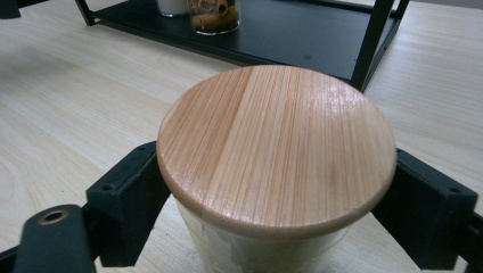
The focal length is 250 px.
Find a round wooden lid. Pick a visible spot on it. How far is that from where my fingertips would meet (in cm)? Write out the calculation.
Where the fingertips would meet: pixel (260, 151), depth ≈ 11.2 cm
Round wooden lid: pixel (277, 147), depth ≈ 7.3 cm
Forward = object depth - fingertip depth = 7.3 - 11.2 = -3.9 cm
Right of the fingertips ≈ 0.2 cm
Down from the fingertips ≈ -0.3 cm
Straight-line distance = sqrt(forward^2 + right^2 + down^2) = sqrt((-3.9)^2 + 0.2^2 + (-0.3)^2) = 3.9 cm
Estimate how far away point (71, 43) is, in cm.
38.6
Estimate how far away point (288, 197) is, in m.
0.062
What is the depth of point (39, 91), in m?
0.287
